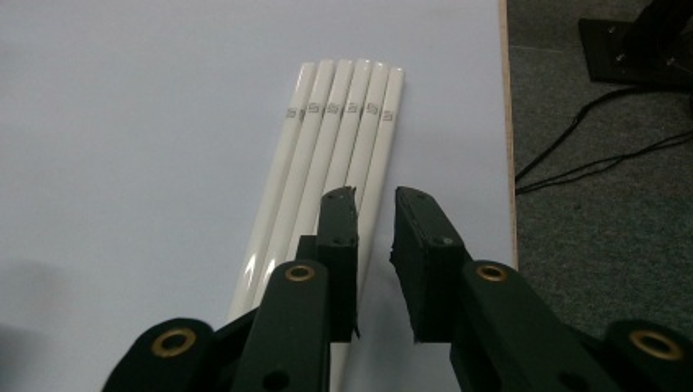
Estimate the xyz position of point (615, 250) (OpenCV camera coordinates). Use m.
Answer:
(0.604, 0.123, 0.789)

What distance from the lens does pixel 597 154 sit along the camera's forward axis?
0.92 metres

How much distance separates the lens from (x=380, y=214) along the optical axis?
13.0 centimetres

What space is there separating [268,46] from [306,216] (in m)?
0.10

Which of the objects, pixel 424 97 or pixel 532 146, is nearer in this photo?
pixel 424 97

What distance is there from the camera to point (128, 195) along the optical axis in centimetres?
13.9

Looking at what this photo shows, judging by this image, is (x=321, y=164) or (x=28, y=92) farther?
(x=28, y=92)

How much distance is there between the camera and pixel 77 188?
0.14 metres

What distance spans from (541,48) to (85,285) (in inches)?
52.57

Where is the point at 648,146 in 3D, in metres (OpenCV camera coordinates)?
(0.793, -0.130, 0.924)

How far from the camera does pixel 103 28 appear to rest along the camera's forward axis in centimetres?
19.6

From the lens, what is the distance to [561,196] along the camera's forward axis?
2.825ft

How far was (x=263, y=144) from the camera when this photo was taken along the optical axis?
0.489 ft

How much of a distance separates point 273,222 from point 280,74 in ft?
0.27

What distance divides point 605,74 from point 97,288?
4.290 ft

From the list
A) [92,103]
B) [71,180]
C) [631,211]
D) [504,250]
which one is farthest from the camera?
[631,211]

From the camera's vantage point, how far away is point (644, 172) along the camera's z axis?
88.6 centimetres

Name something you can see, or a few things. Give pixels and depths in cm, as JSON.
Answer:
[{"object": "outermost stick", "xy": [380, 154], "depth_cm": 14.0}]
